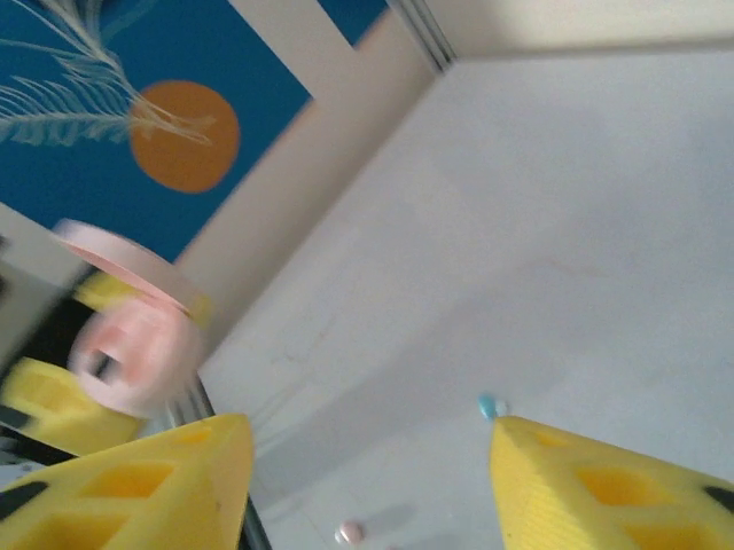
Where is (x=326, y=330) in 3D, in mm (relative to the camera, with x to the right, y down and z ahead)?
(-52, 75, 610)

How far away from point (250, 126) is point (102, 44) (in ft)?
0.718

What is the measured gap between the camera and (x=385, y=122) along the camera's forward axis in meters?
0.838

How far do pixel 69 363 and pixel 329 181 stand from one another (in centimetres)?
64.6

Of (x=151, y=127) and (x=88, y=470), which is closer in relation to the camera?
(x=88, y=470)

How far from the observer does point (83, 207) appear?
0.638m

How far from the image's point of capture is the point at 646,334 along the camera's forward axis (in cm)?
36.2

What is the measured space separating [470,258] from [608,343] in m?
0.184

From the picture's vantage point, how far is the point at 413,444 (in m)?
0.437

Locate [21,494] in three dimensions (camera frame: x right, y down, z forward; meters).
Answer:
(-0.047, 0.030, 0.061)

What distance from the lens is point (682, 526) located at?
0.186 feet

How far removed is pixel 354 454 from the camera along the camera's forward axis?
0.472m

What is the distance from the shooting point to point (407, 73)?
828 millimetres

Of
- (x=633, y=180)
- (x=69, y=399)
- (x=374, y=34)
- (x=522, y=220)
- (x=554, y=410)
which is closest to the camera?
(x=69, y=399)

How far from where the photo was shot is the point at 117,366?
15.4 cm

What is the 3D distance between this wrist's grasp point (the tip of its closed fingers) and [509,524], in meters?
0.030

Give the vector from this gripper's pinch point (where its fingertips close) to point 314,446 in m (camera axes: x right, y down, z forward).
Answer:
(-0.058, 0.161, 0.417)

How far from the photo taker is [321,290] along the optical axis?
66.7cm

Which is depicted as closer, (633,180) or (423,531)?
(423,531)

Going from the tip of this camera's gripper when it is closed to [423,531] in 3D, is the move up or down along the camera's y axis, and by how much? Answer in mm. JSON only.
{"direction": "down", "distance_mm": 187}

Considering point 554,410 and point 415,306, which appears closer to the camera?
point 554,410

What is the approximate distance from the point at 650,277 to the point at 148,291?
39.3 centimetres

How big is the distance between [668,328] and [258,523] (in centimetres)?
45.3

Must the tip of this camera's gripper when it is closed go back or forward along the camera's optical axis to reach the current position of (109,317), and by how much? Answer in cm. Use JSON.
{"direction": "forward", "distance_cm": 8.1}

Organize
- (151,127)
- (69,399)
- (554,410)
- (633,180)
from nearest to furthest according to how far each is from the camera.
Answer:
1. (69,399)
2. (554,410)
3. (633,180)
4. (151,127)

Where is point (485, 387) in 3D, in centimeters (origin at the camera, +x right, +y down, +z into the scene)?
(11.3, 10.6, 42.2)

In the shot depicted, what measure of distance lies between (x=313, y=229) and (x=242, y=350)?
23.3 centimetres
